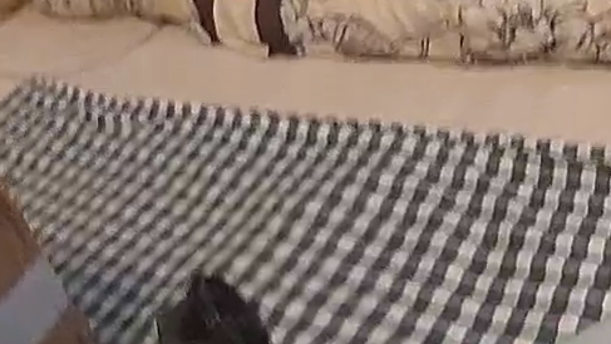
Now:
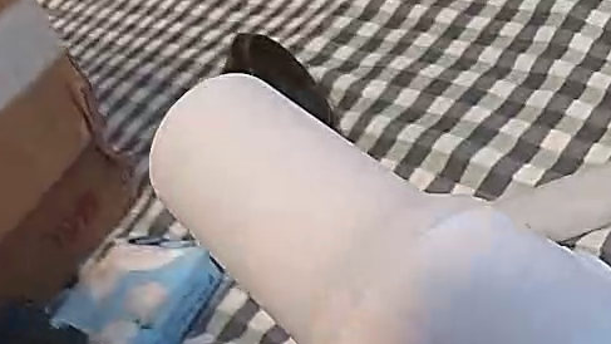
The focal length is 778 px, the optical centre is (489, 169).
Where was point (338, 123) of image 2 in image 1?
[269, 339]
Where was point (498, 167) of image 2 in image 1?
out of view
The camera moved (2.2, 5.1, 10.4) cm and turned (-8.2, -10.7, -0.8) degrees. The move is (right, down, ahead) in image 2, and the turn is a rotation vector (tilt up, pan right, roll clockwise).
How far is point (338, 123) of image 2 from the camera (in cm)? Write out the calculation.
Same point in image 1: (269, 339)
Lens distortion: too large to triangulate
Depth by eye ≈ 32.8 cm
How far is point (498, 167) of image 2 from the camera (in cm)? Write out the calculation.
Same point in image 1: out of view, so can't triangulate
Depth by eye ≈ 28.5 cm
